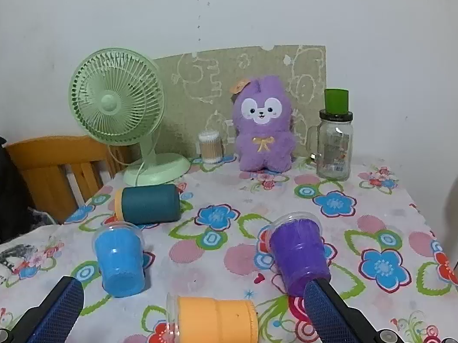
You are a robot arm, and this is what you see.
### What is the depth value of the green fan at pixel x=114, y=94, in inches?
Estimated at 18.8 in.

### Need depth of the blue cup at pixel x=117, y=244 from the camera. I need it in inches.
I'd say 13.0 in.

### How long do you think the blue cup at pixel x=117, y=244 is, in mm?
Best guess, 100 mm.

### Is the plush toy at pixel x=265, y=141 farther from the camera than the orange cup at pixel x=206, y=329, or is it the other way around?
The plush toy is deeper.

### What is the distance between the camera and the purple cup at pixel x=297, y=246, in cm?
It's about 27.8 cm away.

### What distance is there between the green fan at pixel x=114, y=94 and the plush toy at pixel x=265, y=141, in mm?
Close to 330 mm.

